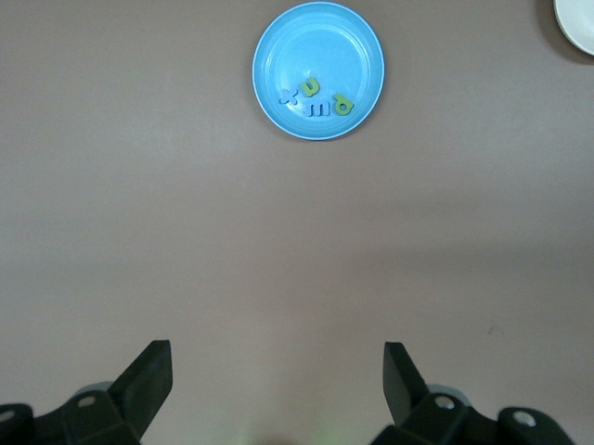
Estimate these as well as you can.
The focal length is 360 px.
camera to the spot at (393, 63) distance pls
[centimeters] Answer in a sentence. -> Measured from the camera, the spot at (393, 63) is 55.8 centimeters away.
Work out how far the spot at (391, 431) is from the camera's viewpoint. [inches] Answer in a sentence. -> Measured from the camera, the spot at (391, 431) is 3.4 inches away.
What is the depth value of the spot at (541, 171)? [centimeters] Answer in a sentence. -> The spot at (541, 171) appears at a camera distance of 57.7 centimeters.
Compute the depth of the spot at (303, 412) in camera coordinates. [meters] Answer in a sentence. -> The spot at (303, 412) lies at roughly 0.673 meters from the camera.
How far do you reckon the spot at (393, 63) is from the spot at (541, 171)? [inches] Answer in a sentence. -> distance from the spot at (393, 63) to the spot at (541, 171) is roughly 11.7 inches
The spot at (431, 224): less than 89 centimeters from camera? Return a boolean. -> true
